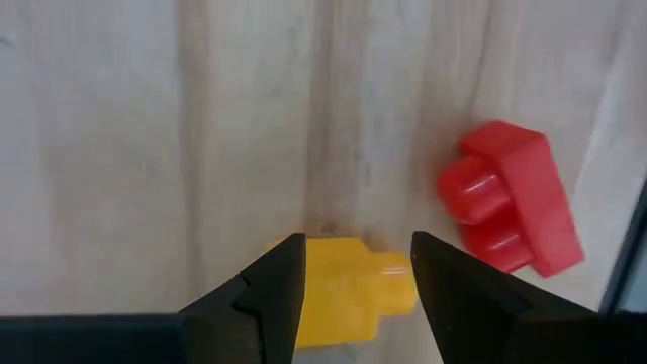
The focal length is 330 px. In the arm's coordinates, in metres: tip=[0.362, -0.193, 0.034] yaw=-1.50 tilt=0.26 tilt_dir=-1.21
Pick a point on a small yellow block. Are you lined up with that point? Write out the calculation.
Small yellow block: at (349, 293)
Where the gripper would land: (329, 208)
Offset right in the picture ≈ -0.001 m
Offset up in the picture ≈ -0.023 m
Picture right, in the arm's axes = (cos(yaw), sin(yaw)) = (cos(-1.50), sin(-1.50)) = (0.071, -0.997)
Picture up, in the arm's axes = (-sin(yaw), cos(yaw)) = (0.997, 0.071)
Move = offset right × picture right + offset up × picture up = -0.001 × (0.071, -0.997) + (-0.023) × (0.997, 0.071) = (-0.023, -0.001) m
New position = tip + move = (0.362, -0.193) + (-0.023, -0.001) = (0.339, -0.194) m
Distance to move = √((-0.023)² + (-0.001)²) = 0.023 m
Lined up (within 0.02 m)? 0.023 ≥ 0.02, so no
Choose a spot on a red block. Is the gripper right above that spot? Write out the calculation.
Red block: at (510, 202)
Where the gripper would land: (329, 208)
Offset right in the picture ≈ 0.064 m
Offset up in the picture ≈ 0.008 m
Picture right, in the arm's axes = (cos(yaw), sin(yaw)) = (cos(-1.50), sin(-1.50)) = (0.071, -0.997)
Picture up, in the arm's axes = (-sin(yaw), cos(yaw)) = (0.997, 0.071)
Move = offset right × picture right + offset up × picture up = 0.064 × (0.071, -0.997) + 0.008 × (0.997, 0.071) = (0.013, -0.063) m
New position = tip + move = (0.362, -0.193) + (0.013, -0.063) = (0.375, -0.256) m
Distance to move = √(0.013² + (-0.063)²) = 0.064 m
Lined up (within 0.02 m)? 0.064 ≥ 0.02, so no
